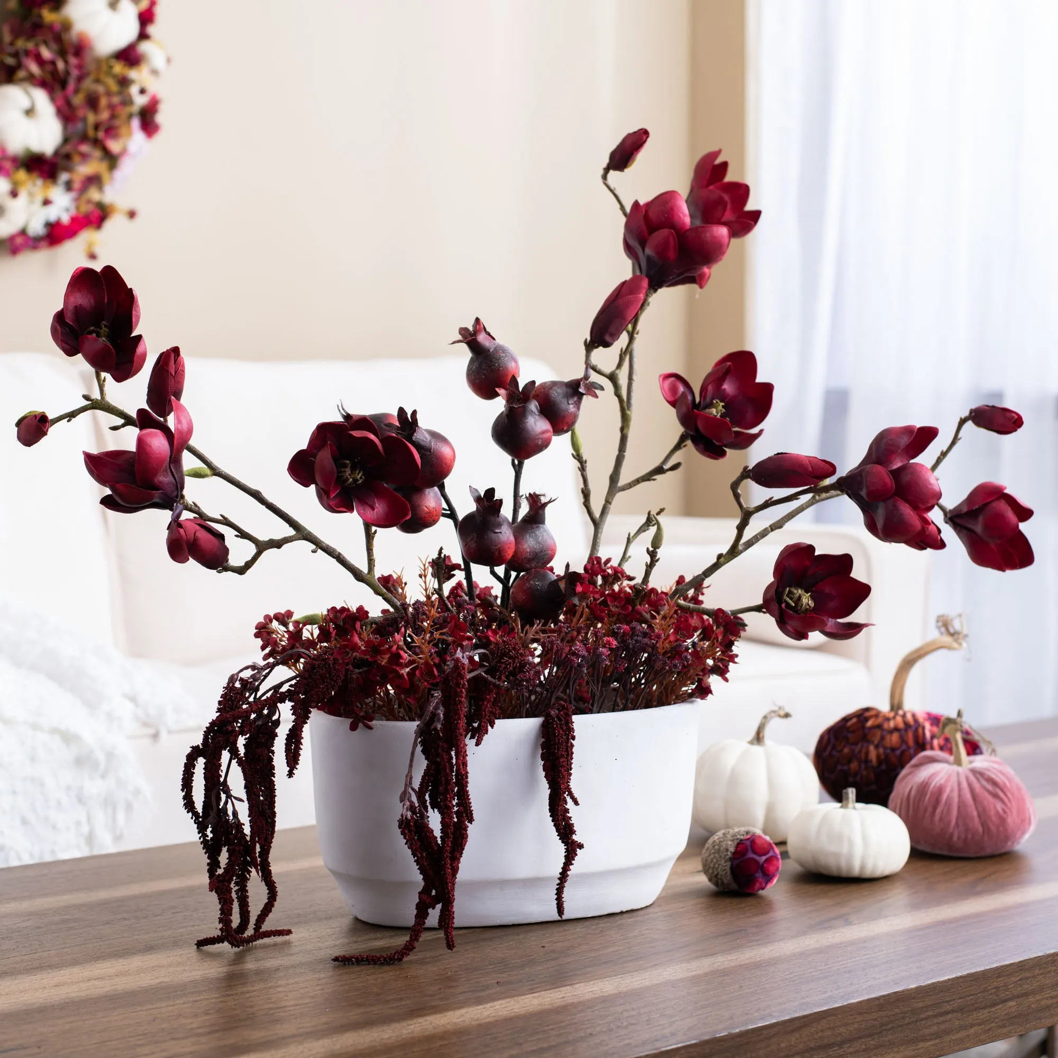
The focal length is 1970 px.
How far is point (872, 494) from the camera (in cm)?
142.9
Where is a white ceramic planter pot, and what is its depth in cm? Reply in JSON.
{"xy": [513, 815], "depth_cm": 145.8}
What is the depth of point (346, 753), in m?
1.469
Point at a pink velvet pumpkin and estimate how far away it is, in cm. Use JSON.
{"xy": [961, 801], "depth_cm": 168.7}
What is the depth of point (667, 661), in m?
1.474
